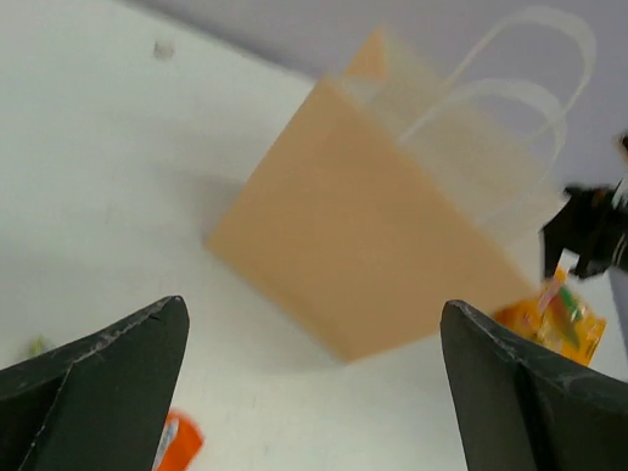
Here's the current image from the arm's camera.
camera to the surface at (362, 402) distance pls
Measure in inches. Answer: About 21.0 in
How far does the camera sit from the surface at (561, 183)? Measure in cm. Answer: About 87.8 cm
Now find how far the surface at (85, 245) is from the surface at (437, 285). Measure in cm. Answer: About 33.6 cm
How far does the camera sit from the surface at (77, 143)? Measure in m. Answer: About 0.511 m
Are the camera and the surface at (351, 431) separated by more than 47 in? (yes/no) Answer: No
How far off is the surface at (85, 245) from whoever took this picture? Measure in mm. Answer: About 471 mm
